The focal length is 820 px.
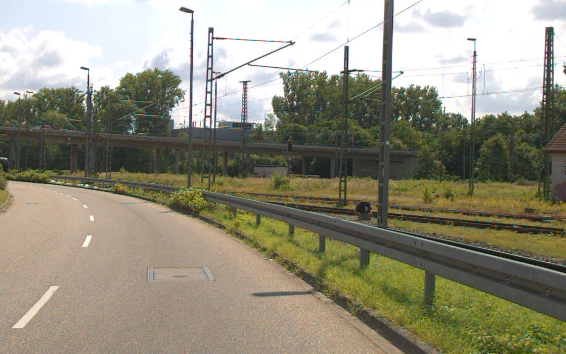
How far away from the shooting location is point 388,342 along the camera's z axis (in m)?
7.56

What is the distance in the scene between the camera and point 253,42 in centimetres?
3602

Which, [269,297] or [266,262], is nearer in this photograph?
[269,297]

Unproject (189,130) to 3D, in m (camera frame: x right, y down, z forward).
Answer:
(-5.23, -2.51, 45.71)

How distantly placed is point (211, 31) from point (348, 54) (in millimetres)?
12887

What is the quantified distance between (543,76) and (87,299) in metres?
57.2

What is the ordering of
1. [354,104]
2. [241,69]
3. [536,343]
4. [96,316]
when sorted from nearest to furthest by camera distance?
1. [536,343]
2. [96,316]
3. [241,69]
4. [354,104]

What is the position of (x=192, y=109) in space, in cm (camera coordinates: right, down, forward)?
(-508, -361, 4564)

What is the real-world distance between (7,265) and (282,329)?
693 centimetres

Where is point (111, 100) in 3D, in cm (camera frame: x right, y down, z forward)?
(-1392, -597, 6552)

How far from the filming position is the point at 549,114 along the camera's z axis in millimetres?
62081

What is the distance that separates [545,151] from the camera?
55827mm

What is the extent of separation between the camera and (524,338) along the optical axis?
6.32m

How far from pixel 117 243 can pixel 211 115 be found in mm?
18190

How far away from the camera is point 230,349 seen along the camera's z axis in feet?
23.3

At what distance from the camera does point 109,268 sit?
13043 millimetres

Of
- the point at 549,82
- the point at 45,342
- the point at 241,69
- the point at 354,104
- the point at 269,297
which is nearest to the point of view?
the point at 45,342

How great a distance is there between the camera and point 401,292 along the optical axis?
30.2 feet

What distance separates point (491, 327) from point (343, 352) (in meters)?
1.35

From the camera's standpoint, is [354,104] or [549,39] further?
[549,39]

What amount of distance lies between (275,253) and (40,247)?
5240mm

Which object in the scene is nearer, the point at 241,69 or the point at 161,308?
the point at 161,308

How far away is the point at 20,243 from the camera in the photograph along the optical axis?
17.6 metres
